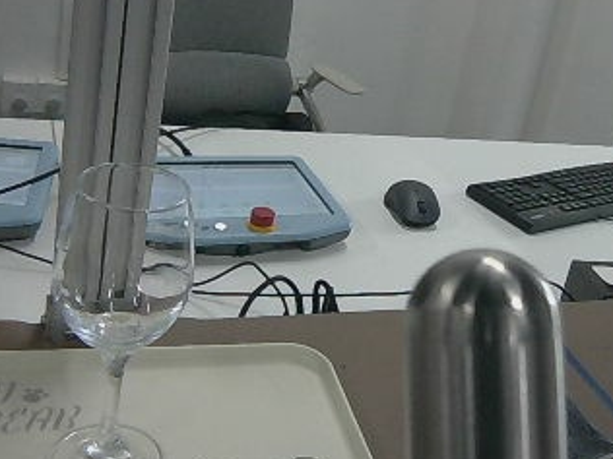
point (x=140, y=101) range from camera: 63.5 cm.
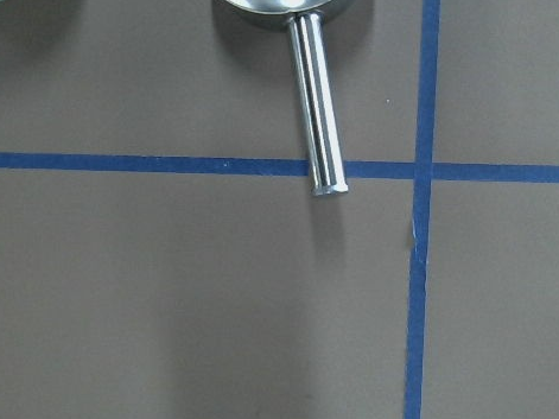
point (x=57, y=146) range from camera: 35.0 cm.
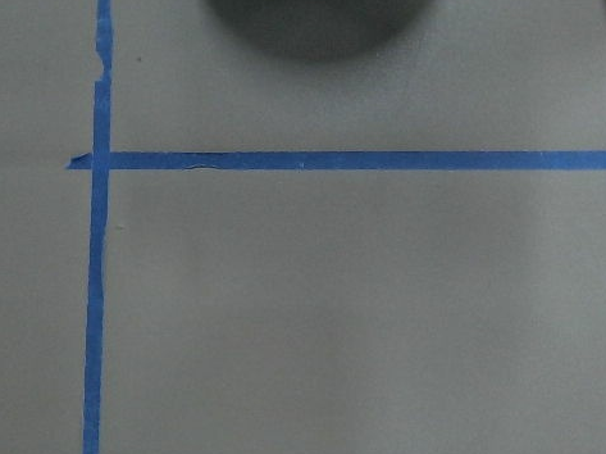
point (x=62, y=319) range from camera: 32.7 cm.
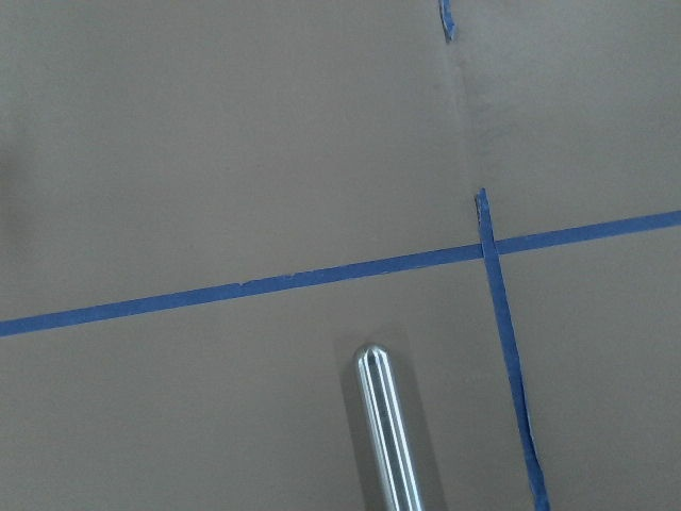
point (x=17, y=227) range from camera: 33.3 cm.
